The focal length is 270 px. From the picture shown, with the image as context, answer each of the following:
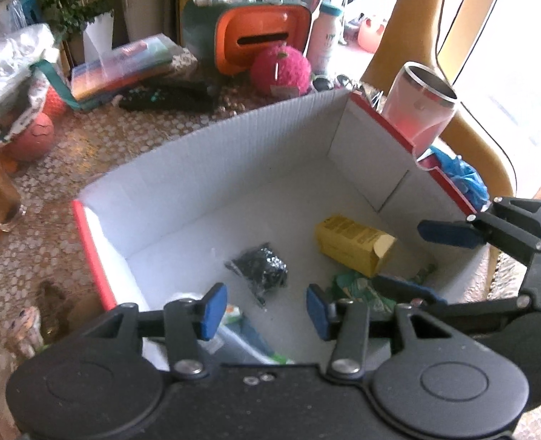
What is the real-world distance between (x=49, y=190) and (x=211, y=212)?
251mm

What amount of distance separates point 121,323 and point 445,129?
874 mm

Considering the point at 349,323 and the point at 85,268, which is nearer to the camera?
the point at 349,323

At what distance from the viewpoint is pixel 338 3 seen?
5.884 ft

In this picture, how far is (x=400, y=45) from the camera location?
605 mm

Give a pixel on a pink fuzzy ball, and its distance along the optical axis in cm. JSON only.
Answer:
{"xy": [281, 71], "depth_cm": 36.4}

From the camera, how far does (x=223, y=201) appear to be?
11.23 inches

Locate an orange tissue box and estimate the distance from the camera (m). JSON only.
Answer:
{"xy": [259, 32], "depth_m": 0.367}

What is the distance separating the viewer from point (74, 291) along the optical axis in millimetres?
223

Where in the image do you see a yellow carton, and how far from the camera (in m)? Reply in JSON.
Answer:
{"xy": [353, 243], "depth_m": 0.230}

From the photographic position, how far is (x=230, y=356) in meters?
0.162

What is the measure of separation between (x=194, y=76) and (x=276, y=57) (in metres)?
0.158

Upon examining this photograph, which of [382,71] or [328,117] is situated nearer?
[328,117]

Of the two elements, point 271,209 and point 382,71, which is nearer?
point 271,209

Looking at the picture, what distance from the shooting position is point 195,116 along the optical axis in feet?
1.231

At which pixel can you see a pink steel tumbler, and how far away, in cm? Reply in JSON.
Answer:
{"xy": [421, 104], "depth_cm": 26.7}

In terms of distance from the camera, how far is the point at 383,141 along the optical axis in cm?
25.8

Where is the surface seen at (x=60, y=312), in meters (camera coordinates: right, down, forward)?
(-0.202, 0.087, 0.185)

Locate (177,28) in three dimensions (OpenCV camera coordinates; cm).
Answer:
(-51.9, -108.4, 115.0)

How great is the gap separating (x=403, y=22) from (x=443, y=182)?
26.63 inches

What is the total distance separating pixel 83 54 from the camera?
1.035 metres
